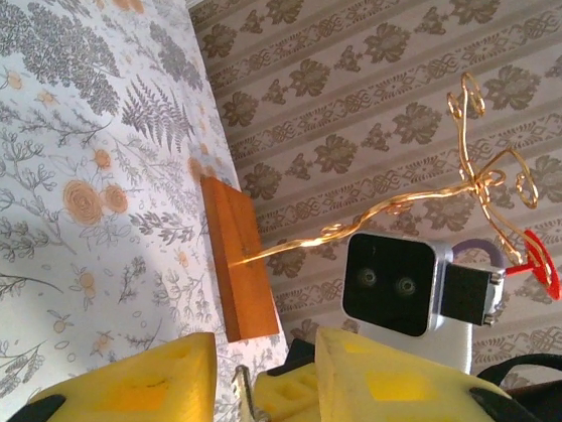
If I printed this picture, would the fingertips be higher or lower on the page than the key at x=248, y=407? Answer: higher
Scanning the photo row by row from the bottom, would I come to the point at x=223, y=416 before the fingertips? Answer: yes
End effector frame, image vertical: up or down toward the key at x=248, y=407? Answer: down
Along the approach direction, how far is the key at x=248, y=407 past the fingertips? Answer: around 1.1 centimetres
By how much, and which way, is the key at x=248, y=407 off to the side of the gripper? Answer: left 0.5 centimetres
